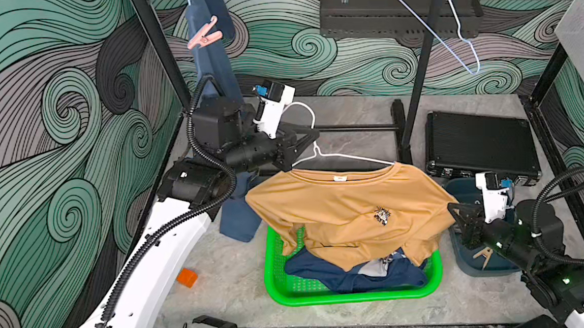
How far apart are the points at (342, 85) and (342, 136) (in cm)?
19.6
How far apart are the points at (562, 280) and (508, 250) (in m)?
0.096
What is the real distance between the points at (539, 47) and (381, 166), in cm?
73.2
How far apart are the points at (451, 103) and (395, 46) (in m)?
0.278
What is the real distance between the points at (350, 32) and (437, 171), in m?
0.460
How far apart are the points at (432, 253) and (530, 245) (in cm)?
24.4
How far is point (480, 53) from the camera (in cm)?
114.9
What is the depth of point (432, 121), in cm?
109.5
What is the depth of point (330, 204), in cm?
78.0
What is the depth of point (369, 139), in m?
1.129
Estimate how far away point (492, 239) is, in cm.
66.2
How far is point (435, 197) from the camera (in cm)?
75.8
